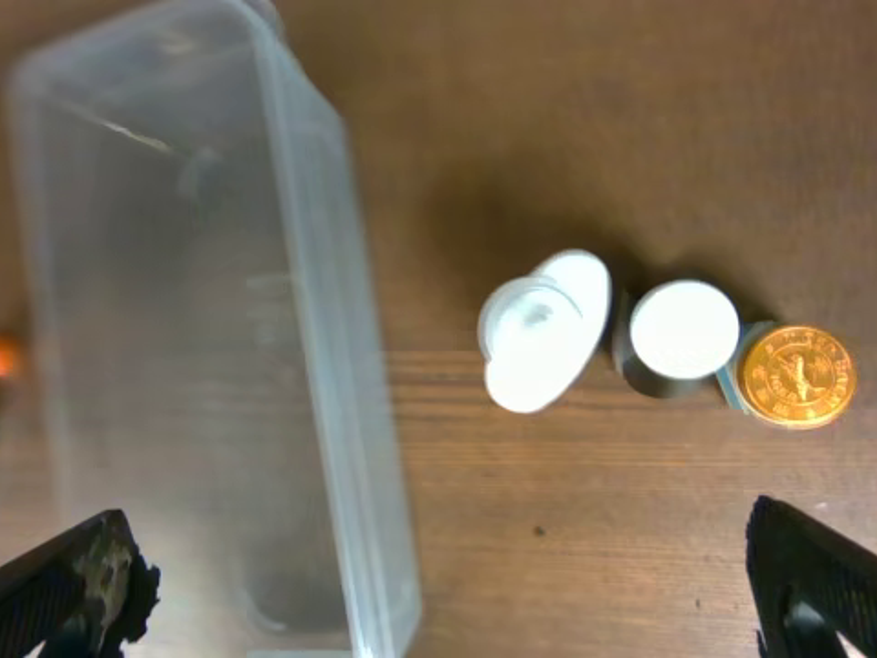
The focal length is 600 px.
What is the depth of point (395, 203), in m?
0.324
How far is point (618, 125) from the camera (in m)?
0.294
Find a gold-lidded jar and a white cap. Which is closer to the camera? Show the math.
Gold-lidded jar: at (797, 368), depth ~ 22.4 cm
White cap: at (545, 311), depth ~ 17.0 cm
Comparison: 17.0 < 22.4
Answer: white cap
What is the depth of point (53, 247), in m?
0.265
